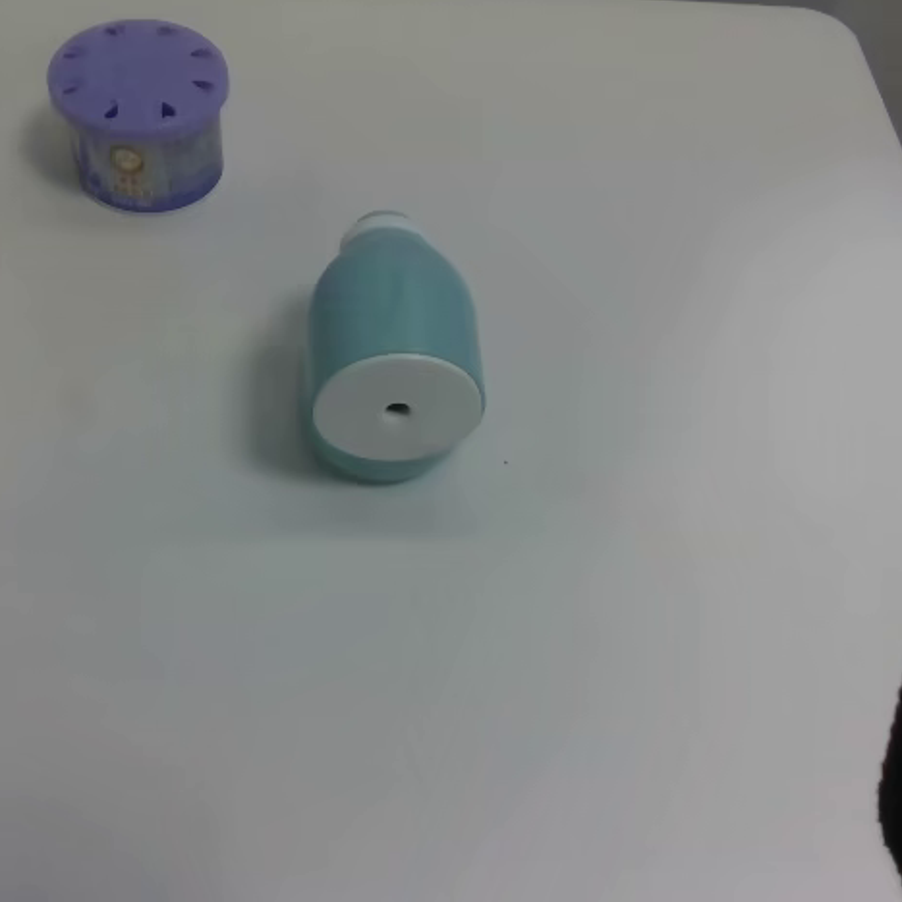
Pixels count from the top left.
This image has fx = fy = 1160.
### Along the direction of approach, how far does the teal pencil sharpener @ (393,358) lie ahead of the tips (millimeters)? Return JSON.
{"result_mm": 255}

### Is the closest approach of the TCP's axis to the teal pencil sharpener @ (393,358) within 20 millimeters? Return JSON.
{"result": false}

